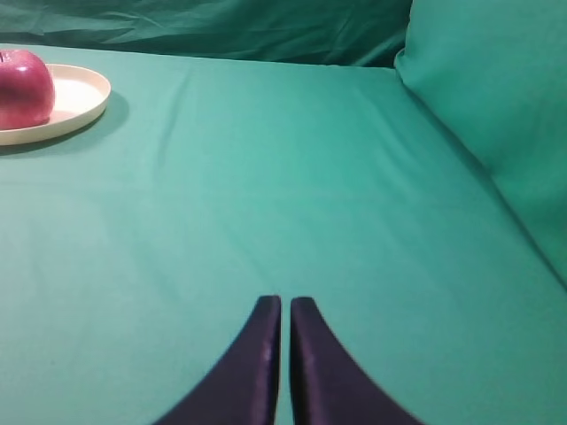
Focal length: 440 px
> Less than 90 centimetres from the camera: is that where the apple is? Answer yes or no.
yes
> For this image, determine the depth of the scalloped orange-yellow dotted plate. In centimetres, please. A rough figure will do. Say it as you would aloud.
no scalloped orange-yellow dotted plate in view
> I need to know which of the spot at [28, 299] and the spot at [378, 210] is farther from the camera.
the spot at [378, 210]
